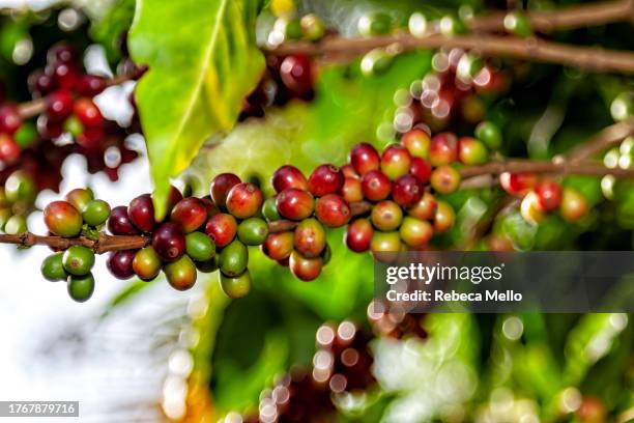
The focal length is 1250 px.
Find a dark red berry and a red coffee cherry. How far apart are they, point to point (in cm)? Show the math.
Dark red berry: pixel (169, 242), depth ~ 45.5 cm
Red coffee cherry: pixel (295, 203), depth ~ 49.5 cm
Offset across the image ~ 4.7 cm
Depth offset = 49.5 - 45.5 = 4.0 cm
Straight-line distance = sqrt(offset across the image**2 + depth offset**2) = sqrt(4.7**2 + 4.0**2) = 6.2 cm
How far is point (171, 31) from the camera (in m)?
0.489
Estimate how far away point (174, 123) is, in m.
0.470
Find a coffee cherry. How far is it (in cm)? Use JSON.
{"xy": [310, 237], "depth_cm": 49.5}
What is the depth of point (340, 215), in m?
0.502
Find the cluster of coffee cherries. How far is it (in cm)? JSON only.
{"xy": [74, 227], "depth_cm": 45.8}
